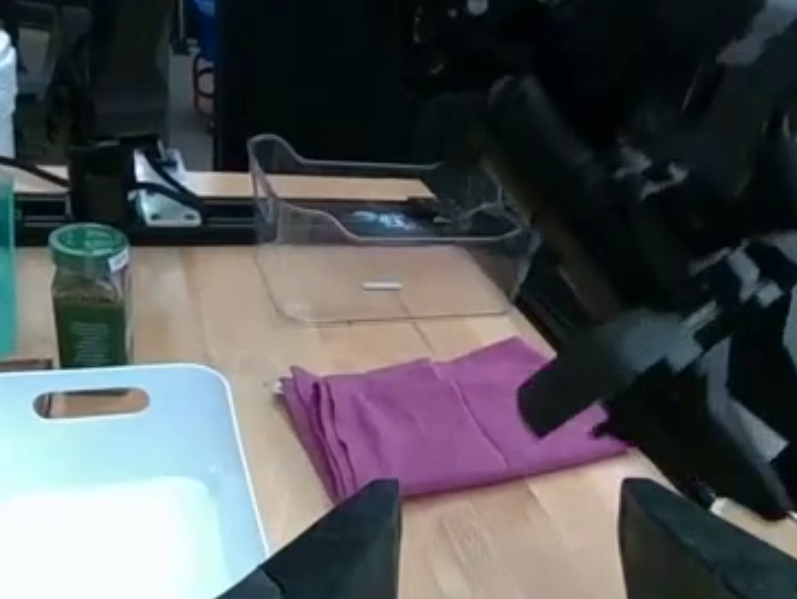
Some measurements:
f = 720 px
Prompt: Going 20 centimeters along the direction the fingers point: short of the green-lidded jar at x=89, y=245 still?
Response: yes

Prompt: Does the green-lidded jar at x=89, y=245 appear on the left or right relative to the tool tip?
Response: left

